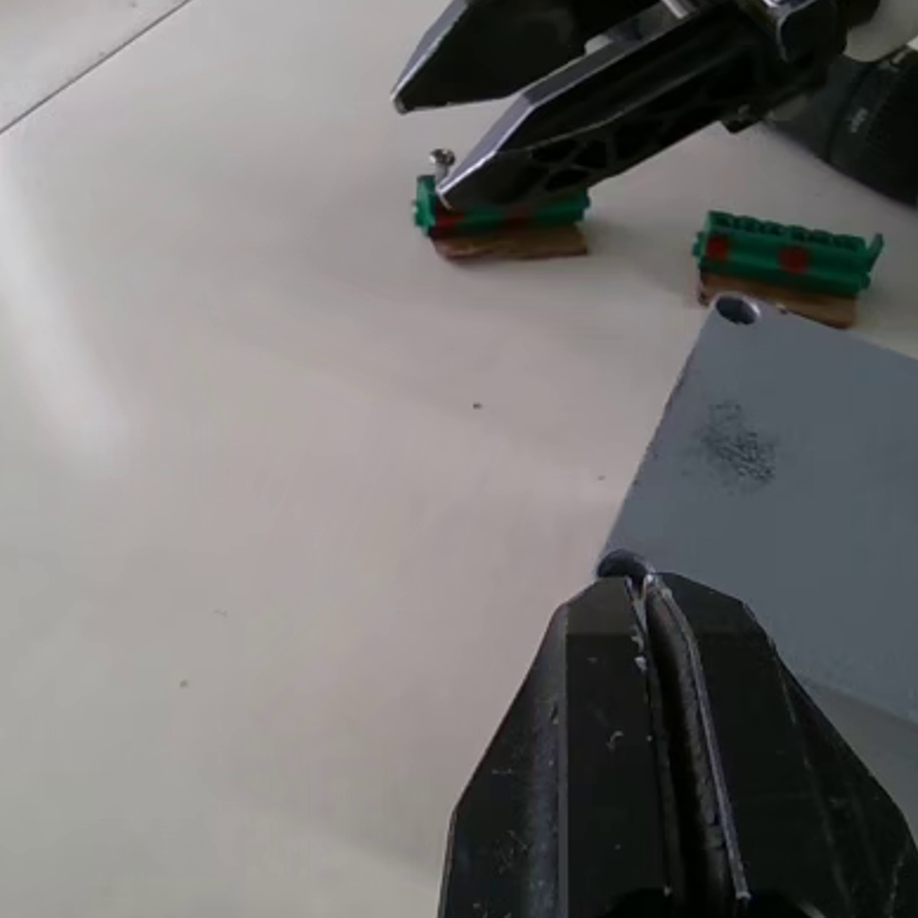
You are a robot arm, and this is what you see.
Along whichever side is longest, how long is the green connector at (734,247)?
close to 48 mm
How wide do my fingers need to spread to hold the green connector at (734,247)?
15 mm or so.
